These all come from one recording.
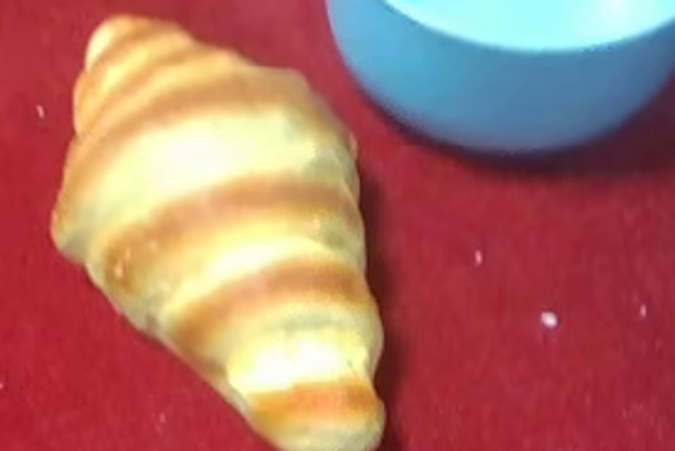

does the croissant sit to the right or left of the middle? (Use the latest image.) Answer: Left.
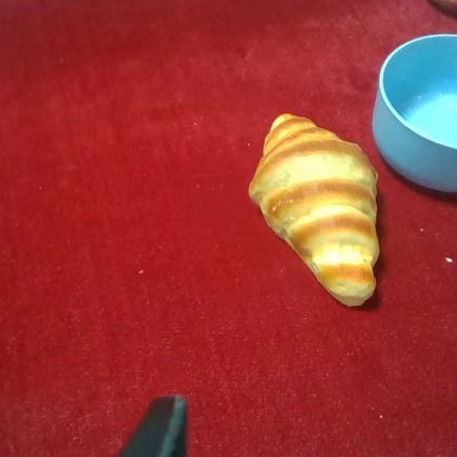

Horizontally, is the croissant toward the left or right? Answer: Right.
